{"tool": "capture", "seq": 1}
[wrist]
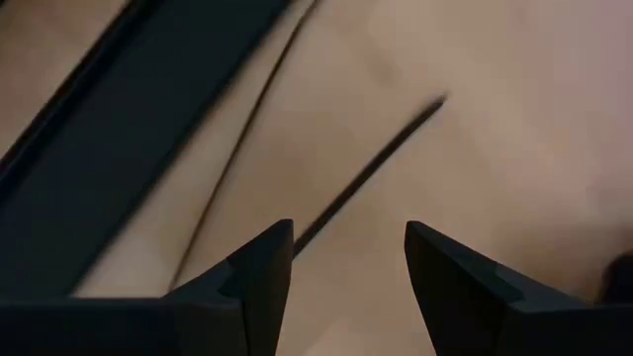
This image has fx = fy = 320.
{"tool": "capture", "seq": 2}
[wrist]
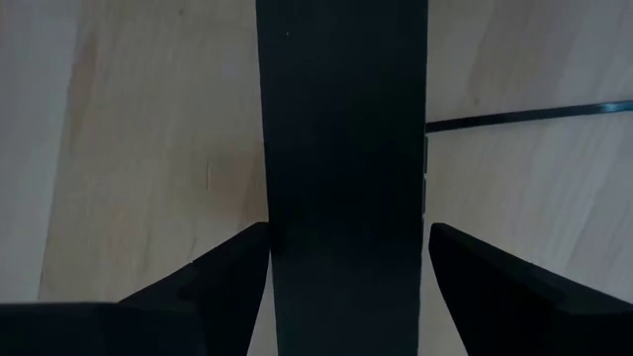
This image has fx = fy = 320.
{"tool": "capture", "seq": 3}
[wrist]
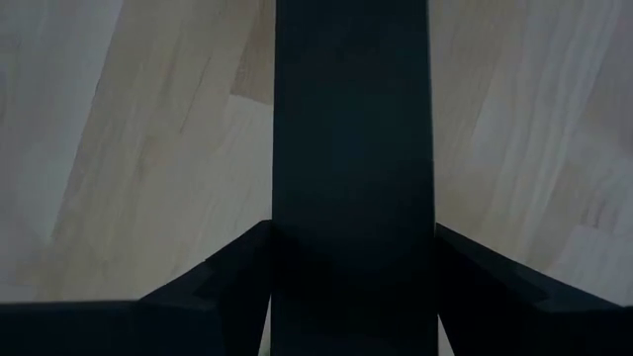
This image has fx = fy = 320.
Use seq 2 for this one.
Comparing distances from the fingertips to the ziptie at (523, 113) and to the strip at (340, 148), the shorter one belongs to the strip.
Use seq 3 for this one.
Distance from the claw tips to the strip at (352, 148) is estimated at 3.1 centimetres.
